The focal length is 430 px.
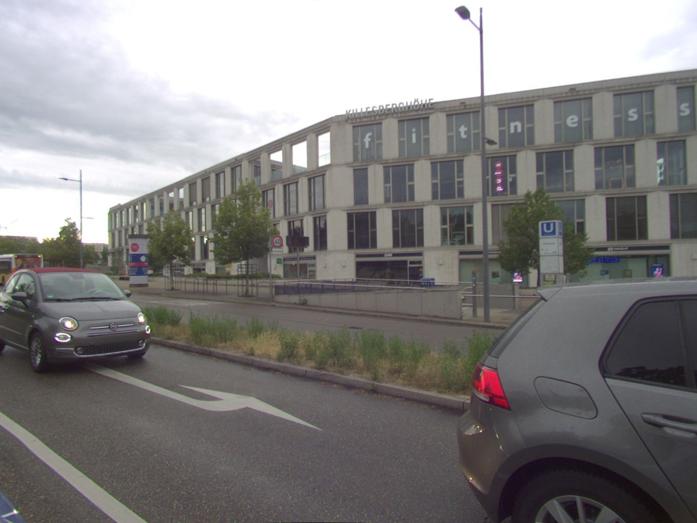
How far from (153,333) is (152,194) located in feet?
240

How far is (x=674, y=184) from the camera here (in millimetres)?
37482

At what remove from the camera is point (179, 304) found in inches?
840

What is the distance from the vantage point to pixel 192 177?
206 ft

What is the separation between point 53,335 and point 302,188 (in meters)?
39.0

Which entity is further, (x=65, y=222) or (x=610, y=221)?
(x=65, y=222)

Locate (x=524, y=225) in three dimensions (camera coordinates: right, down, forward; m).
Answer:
(10.40, -2.08, 26.51)

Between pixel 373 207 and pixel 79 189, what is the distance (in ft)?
87.9

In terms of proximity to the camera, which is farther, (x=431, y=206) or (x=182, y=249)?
(x=431, y=206)

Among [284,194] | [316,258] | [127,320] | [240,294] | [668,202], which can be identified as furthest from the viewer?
[284,194]

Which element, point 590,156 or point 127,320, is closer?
point 127,320

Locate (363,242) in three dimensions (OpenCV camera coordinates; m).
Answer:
(1.45, -1.80, 43.46)

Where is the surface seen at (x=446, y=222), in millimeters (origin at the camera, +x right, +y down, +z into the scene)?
(9466, -3712, 42846)

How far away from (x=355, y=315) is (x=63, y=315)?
11.9 metres

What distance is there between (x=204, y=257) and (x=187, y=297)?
36.9m

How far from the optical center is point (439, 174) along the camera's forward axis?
1530 inches

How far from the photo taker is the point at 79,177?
38.0 metres

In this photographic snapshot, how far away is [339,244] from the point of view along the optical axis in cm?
4052

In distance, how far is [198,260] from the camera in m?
61.1

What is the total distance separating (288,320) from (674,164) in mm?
37662

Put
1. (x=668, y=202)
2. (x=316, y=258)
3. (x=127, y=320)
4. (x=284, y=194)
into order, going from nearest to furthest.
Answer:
(x=127, y=320), (x=668, y=202), (x=316, y=258), (x=284, y=194)

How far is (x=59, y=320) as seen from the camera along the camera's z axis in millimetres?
5895

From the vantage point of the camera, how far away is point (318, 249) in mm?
42684
